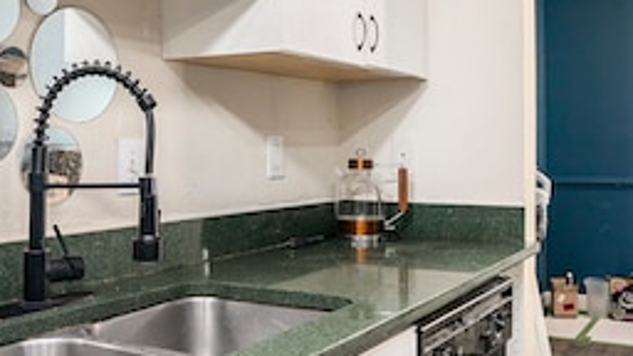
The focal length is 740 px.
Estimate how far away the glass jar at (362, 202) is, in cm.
235.7
